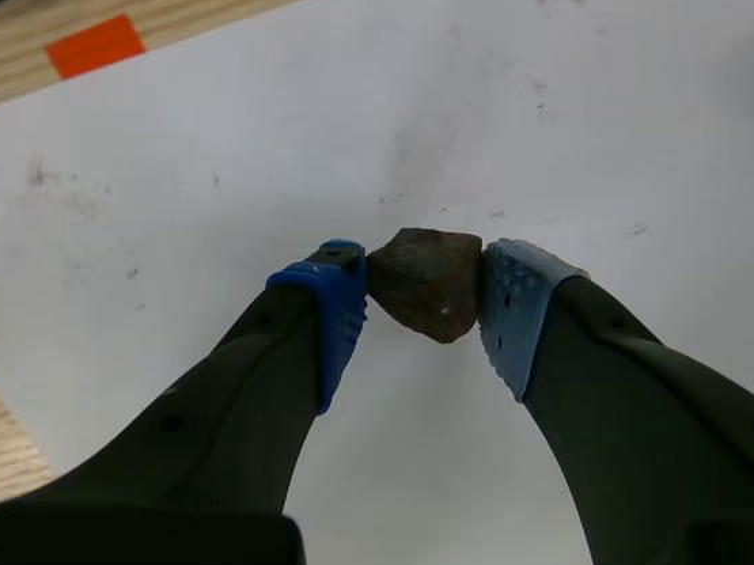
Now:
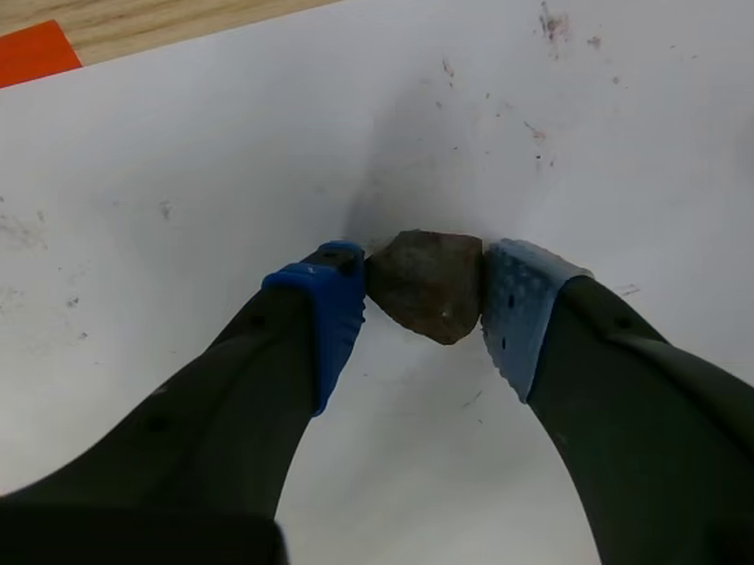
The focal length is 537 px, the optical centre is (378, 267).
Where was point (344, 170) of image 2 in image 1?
[371, 130]
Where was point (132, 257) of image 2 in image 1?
[186, 224]
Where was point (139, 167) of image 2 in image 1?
[193, 139]
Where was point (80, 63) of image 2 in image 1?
[145, 48]
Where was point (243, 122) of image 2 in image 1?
[283, 92]
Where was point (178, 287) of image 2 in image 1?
[227, 251]
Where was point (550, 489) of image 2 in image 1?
hidden
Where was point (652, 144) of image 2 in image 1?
[640, 88]
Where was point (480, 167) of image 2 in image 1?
[490, 119]
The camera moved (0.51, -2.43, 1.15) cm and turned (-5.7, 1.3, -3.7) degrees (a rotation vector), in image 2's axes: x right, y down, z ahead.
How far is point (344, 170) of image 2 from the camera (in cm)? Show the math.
Same point in image 1: (371, 130)
Lens distortion: small
Corrected for the turn = (371, 130) rotated by (5.7, -1.3, 3.7) degrees = (369, 71)
Disparity in y = 71 - 170 = -99 px
Pixels from centre = 71 - 267 = -196 px
Depth = (focal length * move down - pixels from centre * move ahead) / disparity = (537 * (-2.43) - (-196) * 1.15) / (-99) = (-1304.91 - (-225.4)) / (-99) = -1079.51 / (-99) = 10.9 cm
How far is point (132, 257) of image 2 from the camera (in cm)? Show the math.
Same point in image 1: (186, 224)
Lens distortion: small
Corrected for the turn = (186, 224) rotated by (5.7, -1.3, 3.7) degrees = (174, 156)
Disparity in y = 156 - 257 = -101 px
Pixels from centre = 156 - 267 = -111 px
Depth = (focal length * move down - pixels from centre * move ahead) / disparity = (537 * (-2.43) - (-111) * 1.15) / (-101) = (-1304.91 - (-127.65)) / (-101) = -1177.26 / (-101) = 11.7 cm
